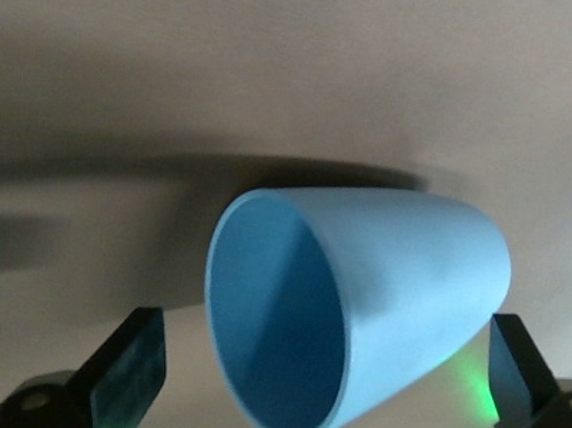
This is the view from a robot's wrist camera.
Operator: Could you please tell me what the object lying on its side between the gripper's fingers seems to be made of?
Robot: It seems to be made of smooth plastic.
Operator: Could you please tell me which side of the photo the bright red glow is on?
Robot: The glow is green, on the right.
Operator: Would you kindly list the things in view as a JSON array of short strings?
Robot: ["light blue cup", "left gripper finger", "right gripper finger", "pale surface", "shadow", "green light"]
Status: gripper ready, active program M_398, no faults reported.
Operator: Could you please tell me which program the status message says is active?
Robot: Program M_398.
Operator: How far is the cup at 401,271 from the end of the gripper fingers? (Unit: centimetres) Digits only.
Robot: 3.0
